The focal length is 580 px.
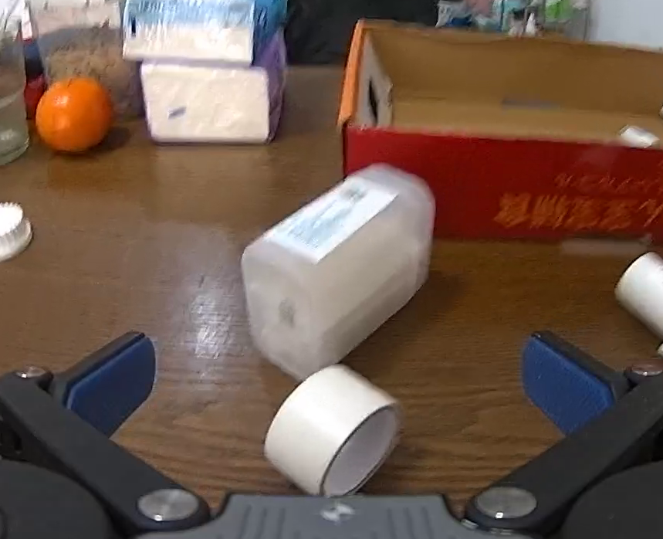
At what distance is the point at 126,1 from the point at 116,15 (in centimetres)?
1.5

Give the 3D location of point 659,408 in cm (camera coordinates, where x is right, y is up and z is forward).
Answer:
(5.3, -2.4, 8.1)

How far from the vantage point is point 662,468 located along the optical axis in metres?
0.064

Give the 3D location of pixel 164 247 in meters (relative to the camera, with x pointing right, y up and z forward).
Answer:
(-0.099, 0.012, 0.333)

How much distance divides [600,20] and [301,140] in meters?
1.793

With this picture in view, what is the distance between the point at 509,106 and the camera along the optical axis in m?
0.506

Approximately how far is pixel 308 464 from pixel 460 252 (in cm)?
18.3

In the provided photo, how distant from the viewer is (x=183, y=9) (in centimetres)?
37.6

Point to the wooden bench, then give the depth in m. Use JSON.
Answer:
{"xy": [113, 265], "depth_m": 0.319}

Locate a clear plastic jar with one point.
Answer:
(337, 262)

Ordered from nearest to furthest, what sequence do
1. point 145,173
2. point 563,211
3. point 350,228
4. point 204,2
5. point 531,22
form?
1. point 350,228
2. point 563,211
3. point 204,2
4. point 145,173
5. point 531,22

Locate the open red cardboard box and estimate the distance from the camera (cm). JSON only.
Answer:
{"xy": [576, 188], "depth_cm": 30.8}

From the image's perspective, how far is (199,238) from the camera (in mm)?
343

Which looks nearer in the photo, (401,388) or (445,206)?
(401,388)

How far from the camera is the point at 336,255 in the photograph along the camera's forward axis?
22.7 centimetres

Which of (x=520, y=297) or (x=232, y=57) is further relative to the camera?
(x=232, y=57)

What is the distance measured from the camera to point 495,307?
0.292 metres

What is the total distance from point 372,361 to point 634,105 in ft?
1.354

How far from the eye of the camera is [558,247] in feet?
1.088

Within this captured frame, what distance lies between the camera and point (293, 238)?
0.753ft
